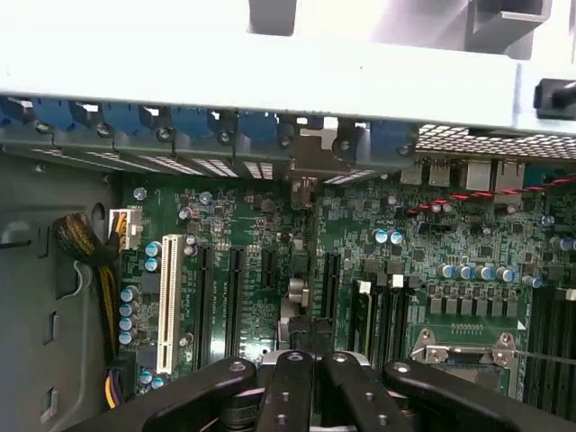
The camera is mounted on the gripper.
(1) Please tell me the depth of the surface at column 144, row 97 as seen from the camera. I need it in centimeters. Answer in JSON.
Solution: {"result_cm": 7.8}
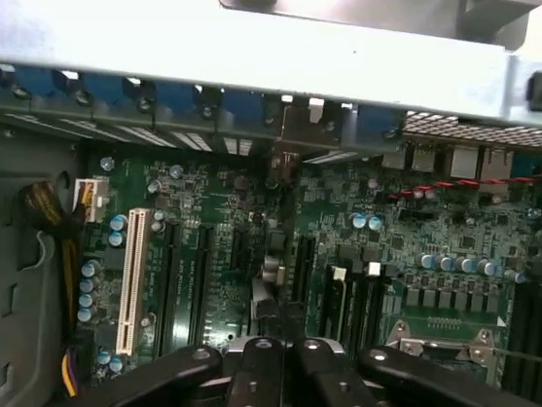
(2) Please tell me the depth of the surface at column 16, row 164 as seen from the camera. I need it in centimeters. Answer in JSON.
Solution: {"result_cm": 16.2}
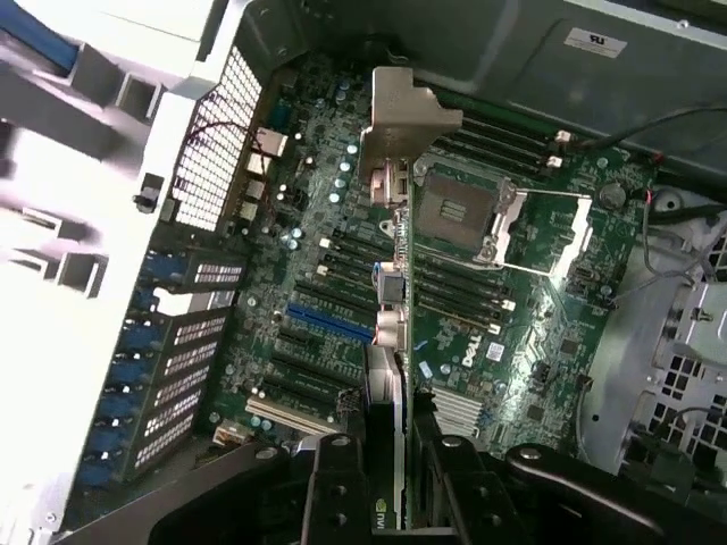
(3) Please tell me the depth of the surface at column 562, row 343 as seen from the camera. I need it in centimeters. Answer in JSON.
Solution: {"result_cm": 34.8}
